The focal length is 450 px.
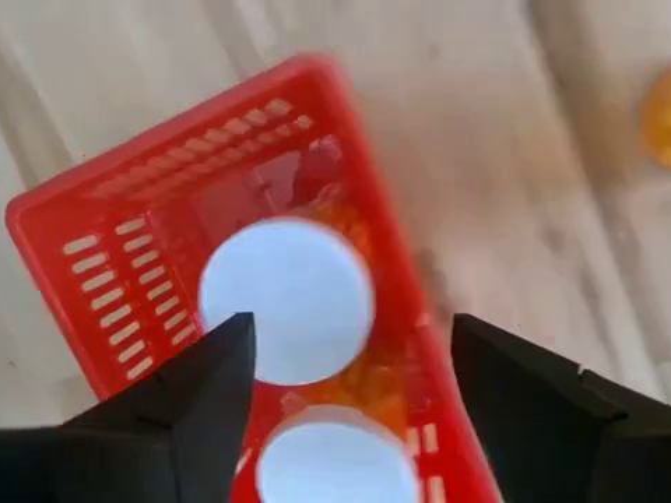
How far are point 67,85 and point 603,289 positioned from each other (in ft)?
0.738

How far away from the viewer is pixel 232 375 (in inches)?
3.30

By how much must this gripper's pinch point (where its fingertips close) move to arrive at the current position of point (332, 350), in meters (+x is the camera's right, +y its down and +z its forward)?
(-0.007, 0.007, 0.008)

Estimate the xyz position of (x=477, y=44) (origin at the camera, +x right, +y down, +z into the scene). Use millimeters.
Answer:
(48, -70, 156)

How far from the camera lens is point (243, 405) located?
0.305 ft

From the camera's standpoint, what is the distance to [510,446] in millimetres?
82

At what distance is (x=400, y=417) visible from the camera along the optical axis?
13.9 centimetres

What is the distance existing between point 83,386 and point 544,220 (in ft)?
0.732

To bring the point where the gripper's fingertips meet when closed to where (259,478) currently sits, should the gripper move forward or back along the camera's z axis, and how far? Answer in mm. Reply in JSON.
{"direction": "forward", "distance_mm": 27}

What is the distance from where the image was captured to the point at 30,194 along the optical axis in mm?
133

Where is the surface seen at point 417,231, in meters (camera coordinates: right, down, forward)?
(0.031, -0.008, 0.175)

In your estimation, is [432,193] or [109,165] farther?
[432,193]

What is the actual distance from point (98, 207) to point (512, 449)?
0.478ft

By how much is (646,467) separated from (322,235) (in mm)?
75

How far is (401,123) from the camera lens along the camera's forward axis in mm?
166

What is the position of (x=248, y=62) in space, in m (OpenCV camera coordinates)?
(-0.033, -0.071, 0.169)

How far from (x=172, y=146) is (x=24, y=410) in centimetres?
19.4

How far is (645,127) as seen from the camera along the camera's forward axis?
15.3 cm

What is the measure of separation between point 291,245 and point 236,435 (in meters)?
0.046

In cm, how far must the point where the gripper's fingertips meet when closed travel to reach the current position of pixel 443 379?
4.6

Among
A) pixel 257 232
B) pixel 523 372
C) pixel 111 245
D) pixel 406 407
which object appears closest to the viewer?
pixel 523 372

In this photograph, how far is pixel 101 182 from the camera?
5.36 inches

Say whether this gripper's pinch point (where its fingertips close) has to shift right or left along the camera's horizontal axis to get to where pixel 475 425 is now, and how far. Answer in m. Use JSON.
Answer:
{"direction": "right", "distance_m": 0.023}

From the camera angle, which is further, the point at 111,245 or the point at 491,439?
the point at 111,245

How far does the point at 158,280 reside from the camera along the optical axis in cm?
18.6

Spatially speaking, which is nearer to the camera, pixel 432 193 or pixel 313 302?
pixel 313 302

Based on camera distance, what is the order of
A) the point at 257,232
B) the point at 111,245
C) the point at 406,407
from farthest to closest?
the point at 111,245
the point at 406,407
the point at 257,232
